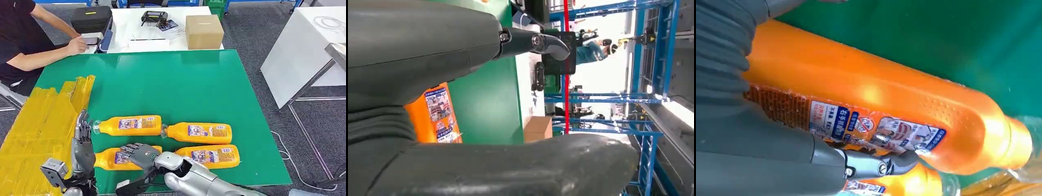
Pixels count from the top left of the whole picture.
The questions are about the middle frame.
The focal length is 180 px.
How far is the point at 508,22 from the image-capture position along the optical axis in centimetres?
70.6

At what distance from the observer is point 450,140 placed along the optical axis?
0.317m

